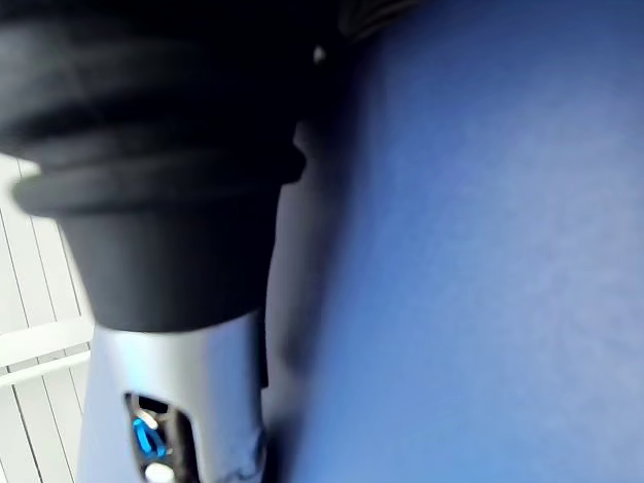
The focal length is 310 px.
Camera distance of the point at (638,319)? 69 millimetres
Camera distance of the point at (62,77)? 81 millimetres
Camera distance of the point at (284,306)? 153 millimetres
